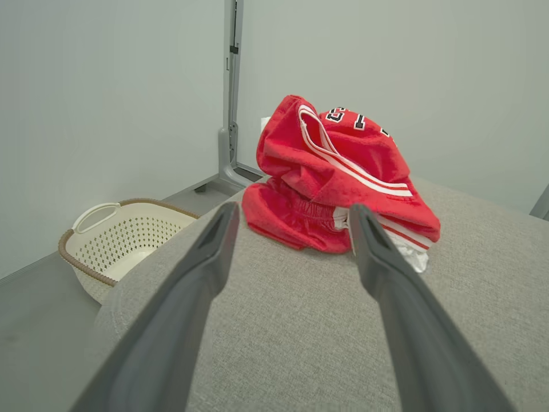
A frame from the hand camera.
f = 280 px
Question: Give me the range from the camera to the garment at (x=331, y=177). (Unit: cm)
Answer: 26.0 centimetres

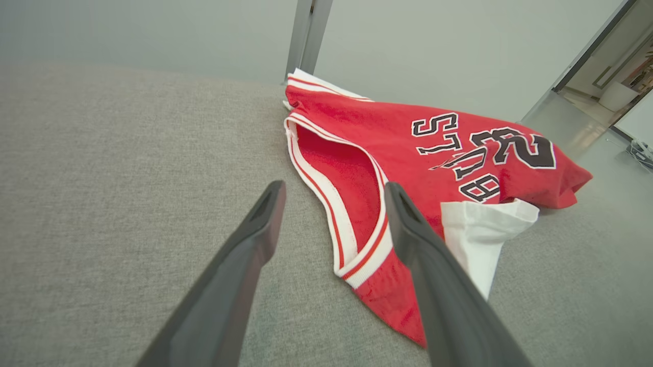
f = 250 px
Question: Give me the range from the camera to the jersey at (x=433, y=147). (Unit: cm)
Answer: 28.0 centimetres

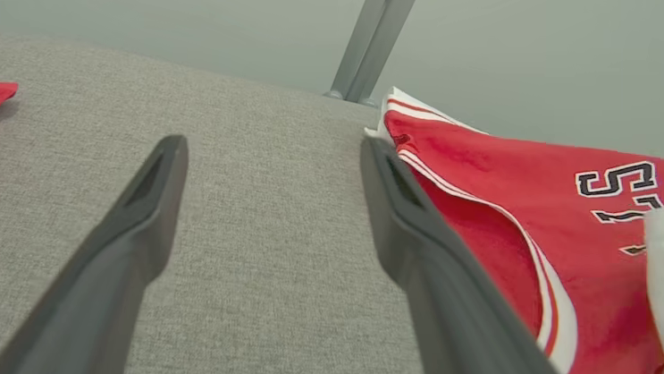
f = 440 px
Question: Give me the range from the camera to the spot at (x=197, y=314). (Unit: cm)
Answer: 20.3 centimetres

